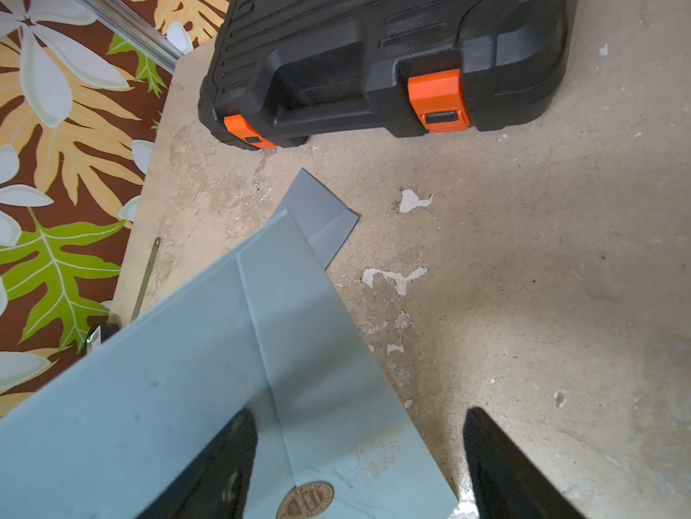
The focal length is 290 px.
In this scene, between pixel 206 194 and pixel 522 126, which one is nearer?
pixel 522 126

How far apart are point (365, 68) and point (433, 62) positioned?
0.052 meters

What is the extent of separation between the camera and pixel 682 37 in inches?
6.88

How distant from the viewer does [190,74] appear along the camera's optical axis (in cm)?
57.7

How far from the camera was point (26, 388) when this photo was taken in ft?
1.644

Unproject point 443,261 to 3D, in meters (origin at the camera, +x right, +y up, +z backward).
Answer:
(0.079, -0.002, -0.230)

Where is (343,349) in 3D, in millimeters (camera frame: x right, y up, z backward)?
(0, -31, -108)

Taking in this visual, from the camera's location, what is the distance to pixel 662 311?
0.508ft

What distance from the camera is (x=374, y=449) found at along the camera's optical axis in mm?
134

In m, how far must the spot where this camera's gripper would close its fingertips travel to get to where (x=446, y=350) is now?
0.141

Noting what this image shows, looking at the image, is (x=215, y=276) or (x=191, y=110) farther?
(x=191, y=110)

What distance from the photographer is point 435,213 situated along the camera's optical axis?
0.795 ft

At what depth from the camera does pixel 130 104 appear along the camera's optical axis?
609mm

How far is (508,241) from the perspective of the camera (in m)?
0.207

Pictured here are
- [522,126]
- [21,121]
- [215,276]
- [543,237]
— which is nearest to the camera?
[215,276]

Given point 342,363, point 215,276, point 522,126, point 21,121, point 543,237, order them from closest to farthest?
point 215,276
point 342,363
point 543,237
point 522,126
point 21,121

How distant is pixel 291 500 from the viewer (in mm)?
117

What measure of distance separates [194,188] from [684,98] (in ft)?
1.769

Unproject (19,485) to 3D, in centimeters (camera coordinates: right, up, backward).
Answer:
(-7.3, -4.7, -6.9)

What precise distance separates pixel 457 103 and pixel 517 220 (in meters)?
0.089

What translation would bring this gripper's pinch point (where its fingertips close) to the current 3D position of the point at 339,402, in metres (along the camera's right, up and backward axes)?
(-0.007, -0.002, -0.019)

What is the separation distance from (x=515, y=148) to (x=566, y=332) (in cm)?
12.8

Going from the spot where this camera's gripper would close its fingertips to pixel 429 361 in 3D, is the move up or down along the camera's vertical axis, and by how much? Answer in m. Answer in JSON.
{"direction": "down", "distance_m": 0.023}

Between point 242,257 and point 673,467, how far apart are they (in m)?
0.230

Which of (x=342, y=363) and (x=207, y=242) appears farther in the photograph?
(x=207, y=242)

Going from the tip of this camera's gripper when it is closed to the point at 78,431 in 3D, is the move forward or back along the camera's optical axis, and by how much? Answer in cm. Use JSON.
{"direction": "back", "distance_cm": 2.2}

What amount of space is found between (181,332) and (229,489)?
0.042m
